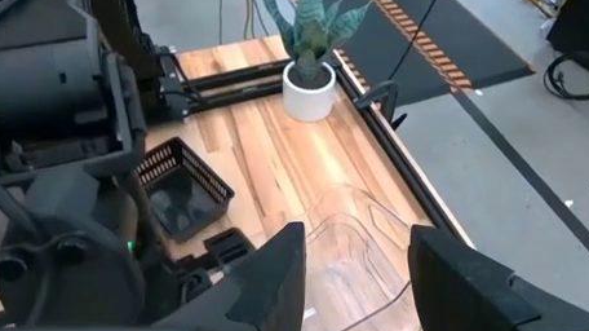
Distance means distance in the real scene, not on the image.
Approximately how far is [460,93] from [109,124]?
216.9cm

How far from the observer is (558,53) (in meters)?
2.403

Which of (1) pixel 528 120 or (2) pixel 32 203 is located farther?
(1) pixel 528 120

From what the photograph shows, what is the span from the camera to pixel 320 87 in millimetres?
766

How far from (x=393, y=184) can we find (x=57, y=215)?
1.882 feet

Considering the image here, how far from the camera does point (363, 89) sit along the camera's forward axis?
2.754 ft

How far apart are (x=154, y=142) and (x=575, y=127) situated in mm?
2087

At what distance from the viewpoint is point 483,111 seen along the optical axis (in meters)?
2.068

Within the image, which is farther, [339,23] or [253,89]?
[253,89]

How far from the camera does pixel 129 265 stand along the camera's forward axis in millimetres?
226

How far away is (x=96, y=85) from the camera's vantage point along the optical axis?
0.241 meters

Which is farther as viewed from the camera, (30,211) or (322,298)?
(322,298)

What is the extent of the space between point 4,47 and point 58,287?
13.4cm

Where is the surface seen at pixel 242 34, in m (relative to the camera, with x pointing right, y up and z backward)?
(-0.268, 0.680, -2.194)

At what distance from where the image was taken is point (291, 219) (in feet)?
2.175

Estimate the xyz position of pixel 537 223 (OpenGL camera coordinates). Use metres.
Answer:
(1.001, -0.237, -1.648)

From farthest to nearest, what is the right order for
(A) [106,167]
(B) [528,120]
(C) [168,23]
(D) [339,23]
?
(C) [168,23]
(B) [528,120]
(D) [339,23]
(A) [106,167]

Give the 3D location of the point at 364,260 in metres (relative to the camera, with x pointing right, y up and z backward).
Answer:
(0.106, -0.142, -0.619)

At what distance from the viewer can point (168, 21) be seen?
234.4cm

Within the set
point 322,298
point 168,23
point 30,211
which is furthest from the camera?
point 168,23

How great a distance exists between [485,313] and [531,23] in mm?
3105

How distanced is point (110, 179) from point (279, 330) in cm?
21.0

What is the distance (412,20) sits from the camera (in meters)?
2.567
